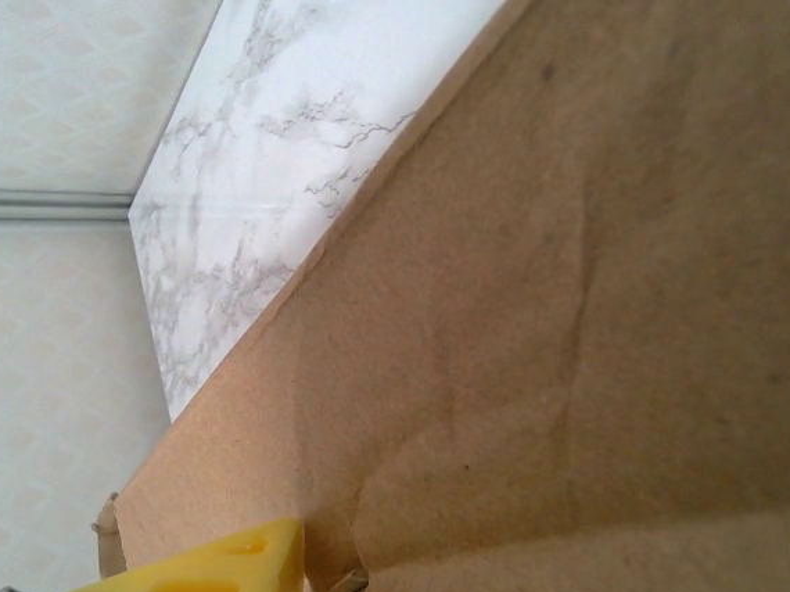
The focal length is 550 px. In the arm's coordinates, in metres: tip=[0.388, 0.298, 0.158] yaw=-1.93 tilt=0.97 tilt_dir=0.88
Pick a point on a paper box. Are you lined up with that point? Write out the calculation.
Paper box: at (538, 345)
Going straight down, the gripper lands at: (360, 547)
Error right in the picture: about 0.036 m
Error up in the picture: about 0.040 m
Picture right, in the arm's axes = (cos(yaw), sin(yaw)) = (cos(-1.93), sin(-1.93)) = (-0.352, -0.936)
Picture up, in the arm's axes = (-sin(yaw), cos(yaw)) = (0.936, -0.352)
Move = error right * picture right + error up * picture up = 0.036 * (-0.352, -0.936) + 0.040 * (0.936, -0.352) = (0.025, -0.048) m
Goal = tip + move = (0.388, 0.298) + (0.025, -0.048) = (0.413, 0.250) m
Length of the move = sqrt(0.025^2 + (-0.048)^2) = 0.054 m
Lined up (within 0.02 m)? 0.054 >= 0.02, so no
